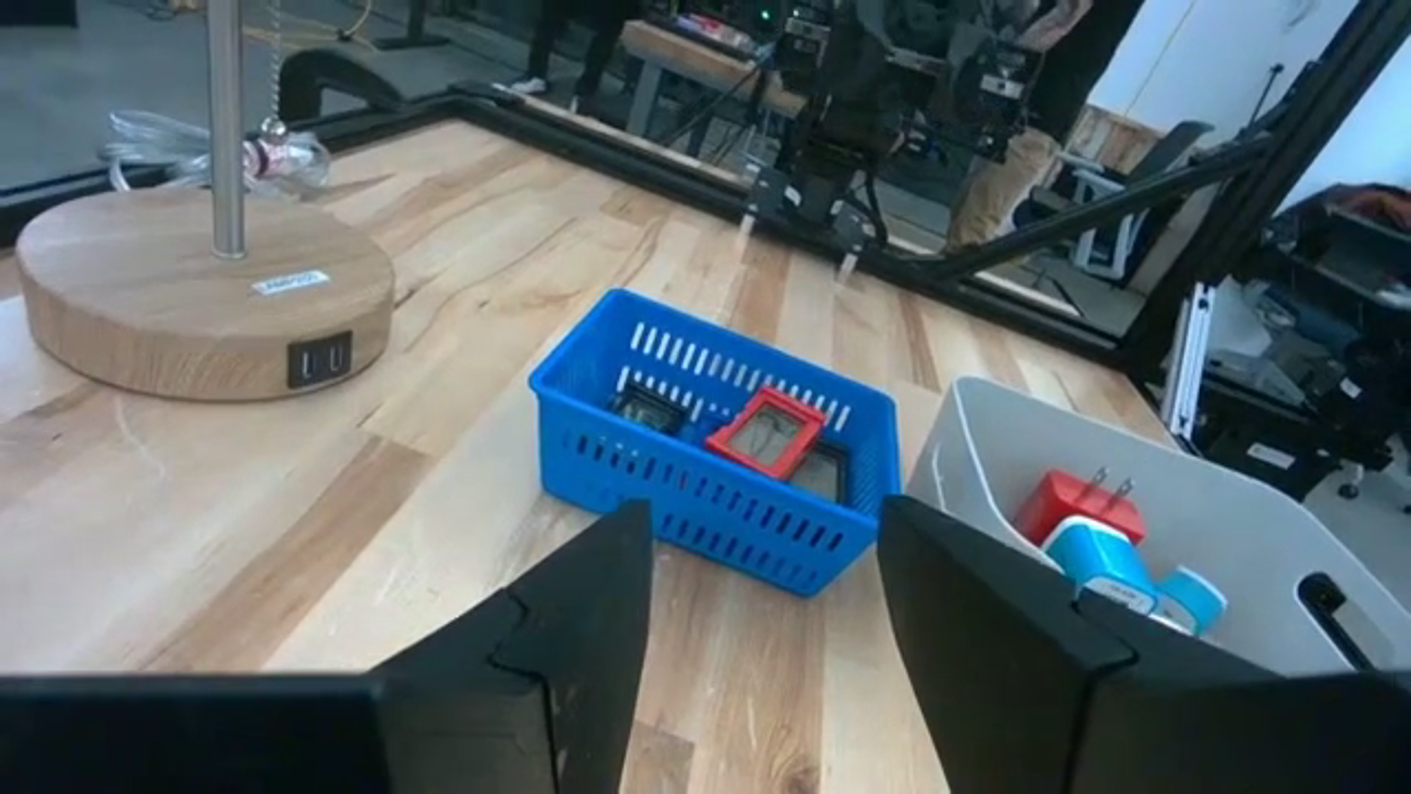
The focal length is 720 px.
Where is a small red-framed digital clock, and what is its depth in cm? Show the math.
Pixel: (766, 440)
Endpoints: (737, 417), (806, 451)
Apparent span = sqrt((806 - 737)^2 + (451 - 417)^2) = 77 px
Real span: about 3.5 cm
Distance = focal length * real span / apparent span = 720 * 3.5 / 77 = 32.7 cm
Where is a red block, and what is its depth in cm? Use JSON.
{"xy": [1065, 497], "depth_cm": 33.6}
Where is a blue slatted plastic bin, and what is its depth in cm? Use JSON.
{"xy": [746, 519], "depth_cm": 28.3}
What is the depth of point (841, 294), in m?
0.646
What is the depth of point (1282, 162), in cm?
61.9
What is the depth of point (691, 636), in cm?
27.1
